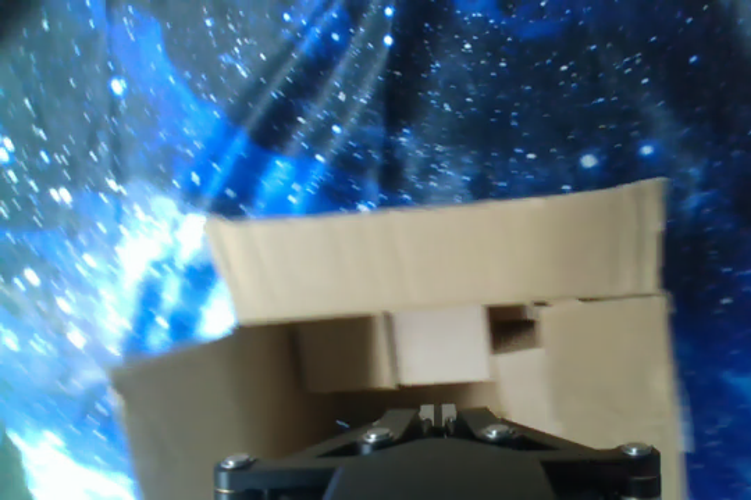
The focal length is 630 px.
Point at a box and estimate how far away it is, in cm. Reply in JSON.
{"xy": [381, 342], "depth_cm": 38.0}
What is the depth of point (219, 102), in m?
0.439
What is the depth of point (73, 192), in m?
0.461
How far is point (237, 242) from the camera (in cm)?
28.5
